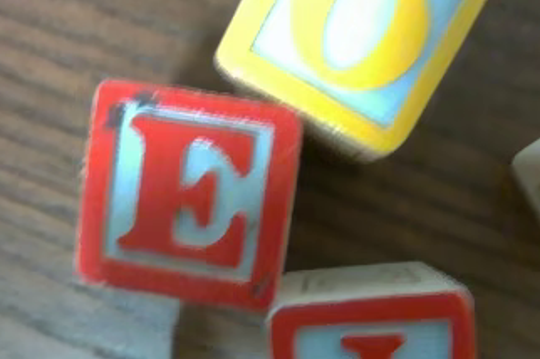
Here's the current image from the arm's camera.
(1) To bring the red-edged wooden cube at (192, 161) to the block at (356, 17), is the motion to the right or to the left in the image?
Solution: Right.
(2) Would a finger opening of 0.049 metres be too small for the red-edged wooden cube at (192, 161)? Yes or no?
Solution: No.
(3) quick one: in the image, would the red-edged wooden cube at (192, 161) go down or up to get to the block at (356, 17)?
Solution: Up.
